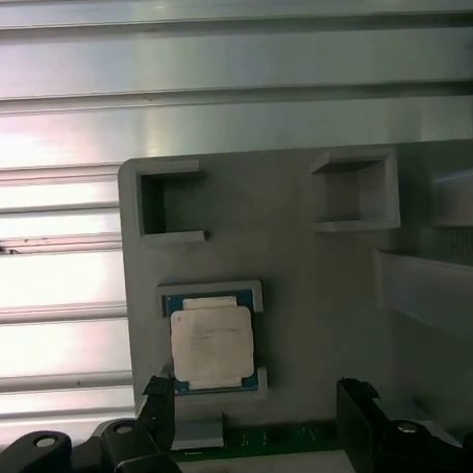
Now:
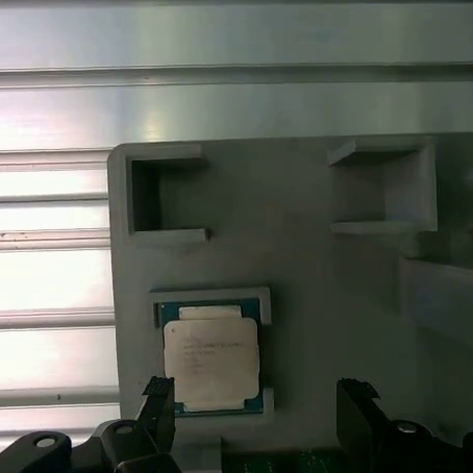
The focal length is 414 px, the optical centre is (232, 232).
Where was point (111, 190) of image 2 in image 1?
[122, 199]
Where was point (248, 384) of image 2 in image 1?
[244, 365]
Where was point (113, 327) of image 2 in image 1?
[125, 319]
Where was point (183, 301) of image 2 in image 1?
[187, 294]
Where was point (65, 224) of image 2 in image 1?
[81, 230]
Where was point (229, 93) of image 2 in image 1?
[222, 112]
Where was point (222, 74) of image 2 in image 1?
[215, 95]
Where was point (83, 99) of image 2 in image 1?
[95, 120]
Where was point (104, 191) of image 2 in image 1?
[116, 200]
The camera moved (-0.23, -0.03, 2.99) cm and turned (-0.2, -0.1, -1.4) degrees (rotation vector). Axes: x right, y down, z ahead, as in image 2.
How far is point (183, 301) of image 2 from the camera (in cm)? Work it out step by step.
In image 1: (187, 294)
Lens distortion: small
Without the rotation = (187, 294) rotated by (0.2, 0.1, 1.4) degrees = (186, 291)
Shift in y = 291 - 301 = -10 px
Pixels from centre = 291 - 232 = 59 px
Depth = (focal length * move down - pixels from centre * move ahead) / shift = (414 * (-0.03) - 59 * 2.99) / (-10) = (-12.42 - 176.41) / (-10) = -188.83 / (-10) = 18.9 cm
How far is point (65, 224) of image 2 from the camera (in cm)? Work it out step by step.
In image 1: (81, 230)
Lens distortion: small
Without the rotation = (81, 230) rotated by (0.2, 0.1, 1.4) degrees = (82, 225)
Shift in x = 82 - 65 = 17 px
Pixels from centre = 82 - 232 = -150 px
Depth = (focal length * move right - pixels from centre * move ahead) / shift = (414 * (-0.23) - (-150) * 2.99) / 17 = (-95.22 - (-448.5)) / 17 = 353.28 / 17 = 20.8 cm
